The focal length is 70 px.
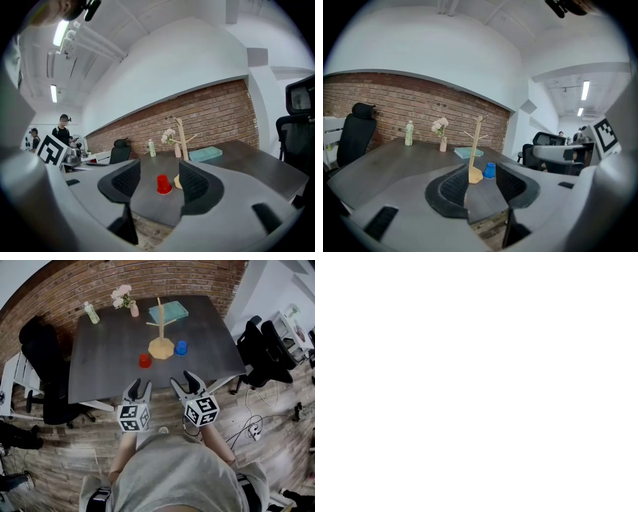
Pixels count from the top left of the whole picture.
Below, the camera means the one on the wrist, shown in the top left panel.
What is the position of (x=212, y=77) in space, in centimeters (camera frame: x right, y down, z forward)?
(57.6, -49.1, 60.0)

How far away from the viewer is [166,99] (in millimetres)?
910

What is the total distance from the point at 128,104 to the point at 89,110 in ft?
8.305

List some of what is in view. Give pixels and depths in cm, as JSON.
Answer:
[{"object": "red cup", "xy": [164, 184], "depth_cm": 28.5}]

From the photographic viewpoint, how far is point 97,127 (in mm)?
1803

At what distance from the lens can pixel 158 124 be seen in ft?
3.430

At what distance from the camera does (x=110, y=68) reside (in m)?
1.587

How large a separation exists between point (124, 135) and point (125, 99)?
2.261ft

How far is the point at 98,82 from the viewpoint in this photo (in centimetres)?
194.4

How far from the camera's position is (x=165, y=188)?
281 millimetres

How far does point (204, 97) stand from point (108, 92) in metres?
1.957

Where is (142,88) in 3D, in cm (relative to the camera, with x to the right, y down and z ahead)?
(-22.3, -52.5, 101.4)

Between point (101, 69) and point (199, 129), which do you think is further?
point (101, 69)

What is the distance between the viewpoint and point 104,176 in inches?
1.90

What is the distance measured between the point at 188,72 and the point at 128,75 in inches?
41.20

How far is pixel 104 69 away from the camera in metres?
1.687

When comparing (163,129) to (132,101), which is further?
(132,101)
